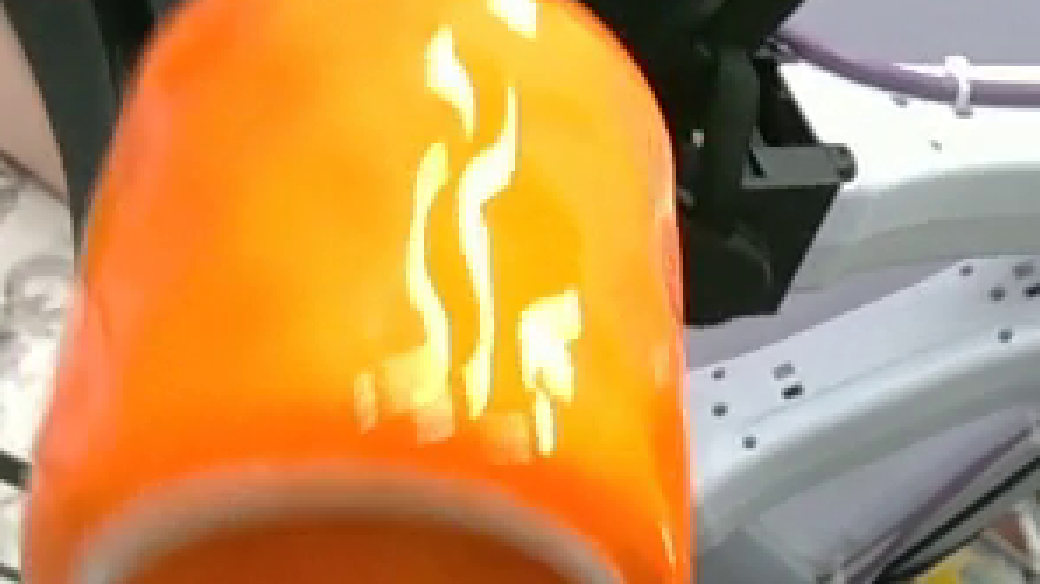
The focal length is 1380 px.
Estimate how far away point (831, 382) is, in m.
0.54
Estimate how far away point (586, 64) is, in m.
0.19
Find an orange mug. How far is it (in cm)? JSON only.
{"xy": [365, 435], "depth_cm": 14.7}
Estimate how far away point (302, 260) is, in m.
0.16
